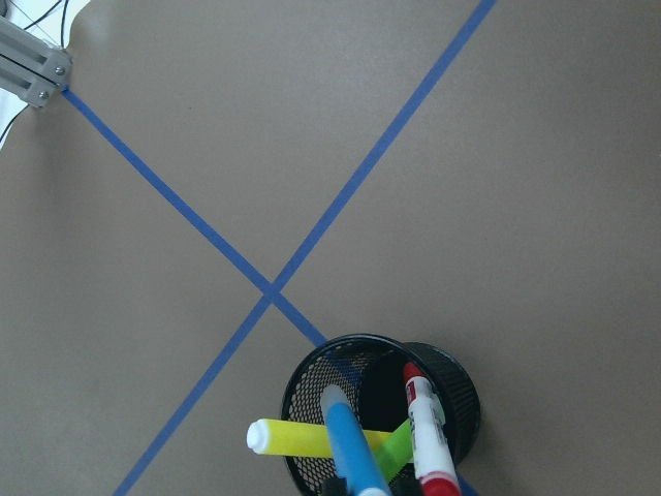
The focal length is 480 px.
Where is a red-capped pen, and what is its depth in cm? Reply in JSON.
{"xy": [423, 426], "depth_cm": 20.3}
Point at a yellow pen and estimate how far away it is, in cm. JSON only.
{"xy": [305, 439], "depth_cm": 22.7}
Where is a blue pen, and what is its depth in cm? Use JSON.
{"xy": [350, 447], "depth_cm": 18.6}
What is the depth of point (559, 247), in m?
0.29
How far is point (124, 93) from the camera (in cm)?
48.8
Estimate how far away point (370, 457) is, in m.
0.18
